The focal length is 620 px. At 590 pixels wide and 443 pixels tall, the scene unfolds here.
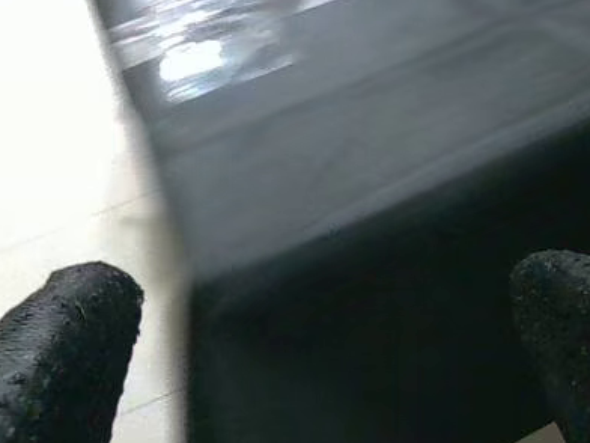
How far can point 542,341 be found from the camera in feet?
0.305

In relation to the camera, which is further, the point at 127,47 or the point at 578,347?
the point at 127,47

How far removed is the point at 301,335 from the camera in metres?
0.186

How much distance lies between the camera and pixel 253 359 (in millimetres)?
185

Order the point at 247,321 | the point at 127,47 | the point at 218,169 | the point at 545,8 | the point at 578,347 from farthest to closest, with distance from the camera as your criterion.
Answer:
the point at 127,47, the point at 545,8, the point at 218,169, the point at 247,321, the point at 578,347

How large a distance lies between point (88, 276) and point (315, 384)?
0.394 feet

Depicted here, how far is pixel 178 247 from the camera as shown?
0.198 m

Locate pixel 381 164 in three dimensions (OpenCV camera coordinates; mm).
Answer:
(27, -18, 202)

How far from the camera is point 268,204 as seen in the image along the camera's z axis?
199mm

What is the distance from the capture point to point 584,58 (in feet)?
0.728

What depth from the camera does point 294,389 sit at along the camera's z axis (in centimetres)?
19.3

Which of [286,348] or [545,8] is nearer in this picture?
[286,348]

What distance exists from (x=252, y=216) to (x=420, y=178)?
0.177 ft

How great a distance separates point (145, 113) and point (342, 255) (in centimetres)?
12.5

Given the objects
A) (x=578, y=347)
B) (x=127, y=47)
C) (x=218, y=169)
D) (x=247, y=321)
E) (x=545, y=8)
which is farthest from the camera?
(x=127, y=47)

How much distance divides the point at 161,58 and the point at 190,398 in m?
0.174

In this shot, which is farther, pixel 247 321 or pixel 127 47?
pixel 127 47

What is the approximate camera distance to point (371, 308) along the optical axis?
0.623ft

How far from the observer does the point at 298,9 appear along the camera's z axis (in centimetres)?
30.4

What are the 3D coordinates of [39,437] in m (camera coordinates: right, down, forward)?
(-0.027, 0.023, 0.065)

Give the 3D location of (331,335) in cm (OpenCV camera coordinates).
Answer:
(1.1, 3.5, 19.0)

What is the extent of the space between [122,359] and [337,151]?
13.4cm

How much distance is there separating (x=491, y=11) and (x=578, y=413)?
216 mm
